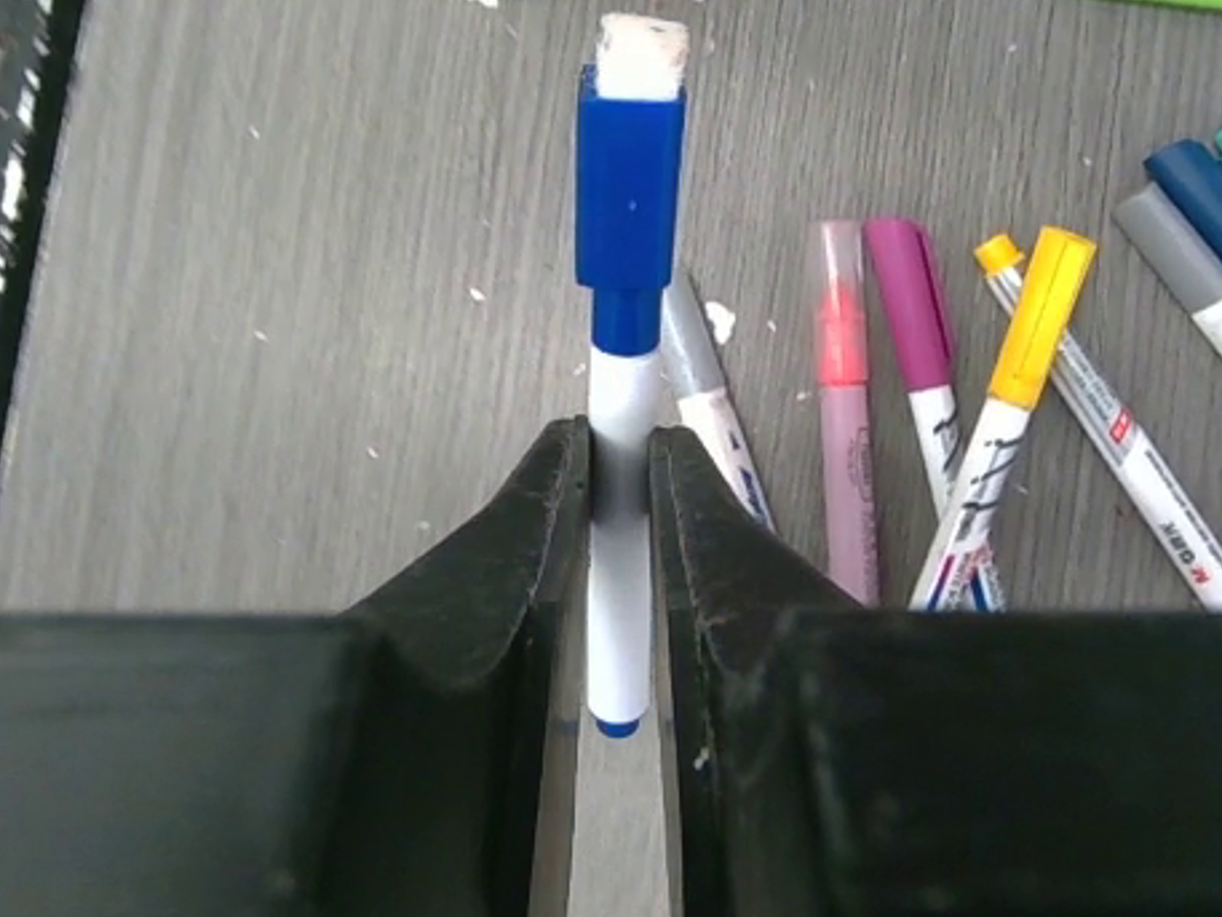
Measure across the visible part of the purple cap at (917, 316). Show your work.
Actual size: about 4.0 cm
Edge pixels: (893, 220), (936, 386)
Apparent size = sqrt((936 - 893)^2 + (386 - 220)^2) = 171 px
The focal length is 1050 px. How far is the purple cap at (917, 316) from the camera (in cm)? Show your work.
Distance = focal length * actual size / apparent size = 1050 * 4.0 / 171 = 24.6 cm
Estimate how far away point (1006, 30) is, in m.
0.255
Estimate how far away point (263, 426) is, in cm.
28.0
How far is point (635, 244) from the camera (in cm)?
12.2
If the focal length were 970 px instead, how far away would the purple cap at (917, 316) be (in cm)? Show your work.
Distance = focal length * actual size / apparent size = 970 * 4.0 / 171 = 22.7 cm
